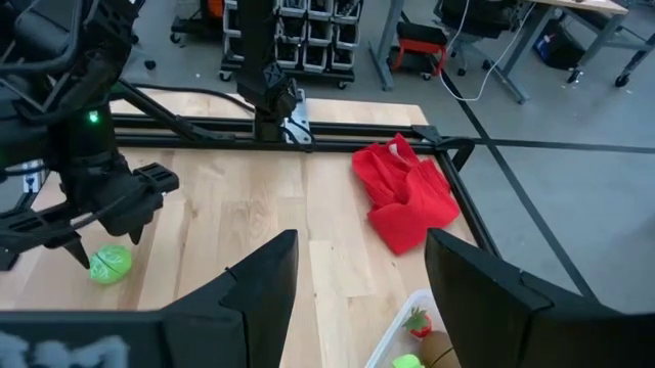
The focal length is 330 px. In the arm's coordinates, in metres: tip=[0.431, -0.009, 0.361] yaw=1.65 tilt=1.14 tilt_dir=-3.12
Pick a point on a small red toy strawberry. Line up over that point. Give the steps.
Small red toy strawberry: at (417, 323)
Where the gripper would land: below the image
Offset right in the image: about 0.157 m
Offset up in the image: about 0.117 m
Image right, in the arm's axes = (cos(yaw), sin(yaw)) = (cos(1.65), sin(1.65)) = (-0.079, 0.997)
Image up, in the arm's axes = (-sin(yaw), cos(yaw)) = (-0.997, -0.079)
Move = offset right * image right + offset up * image up = 0.157 * (-0.079, 0.997) + 0.117 * (-0.997, -0.079) = (-0.129, 0.147) m
New position = tip + move = (0.431, -0.009) + (-0.129, 0.147) = (0.302, 0.138) m
Length of the move = sqrt((-0.129)^2 + 0.147^2) = 0.196 m
Lined up before the move (within 0.02 m)? 0.196 >= 0.02, so no
